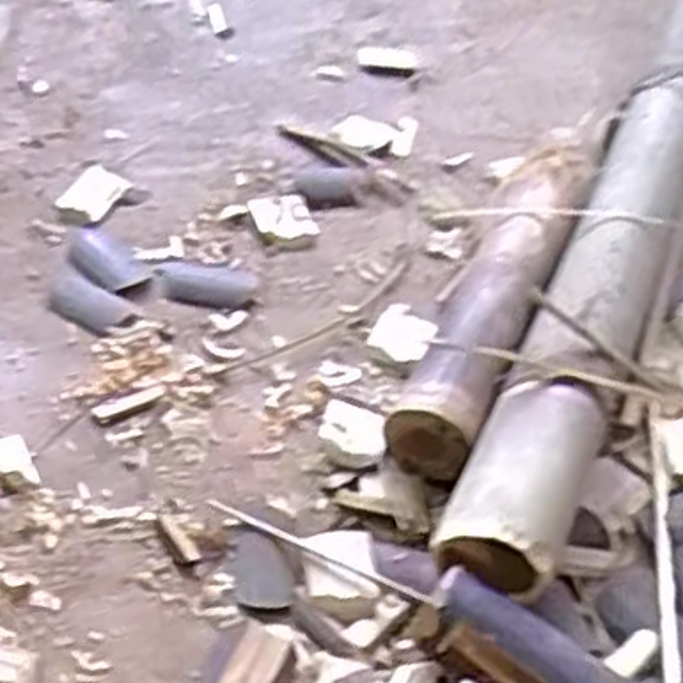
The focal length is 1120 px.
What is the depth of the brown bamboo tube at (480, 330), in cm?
84.4
